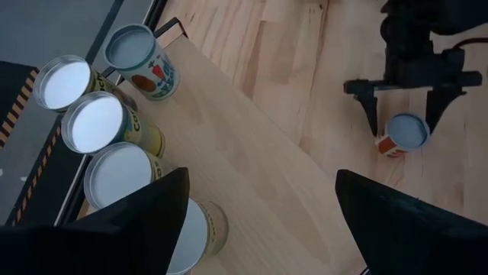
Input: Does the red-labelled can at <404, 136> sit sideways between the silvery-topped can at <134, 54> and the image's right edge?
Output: Yes
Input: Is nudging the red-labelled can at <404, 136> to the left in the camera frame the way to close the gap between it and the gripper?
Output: Yes
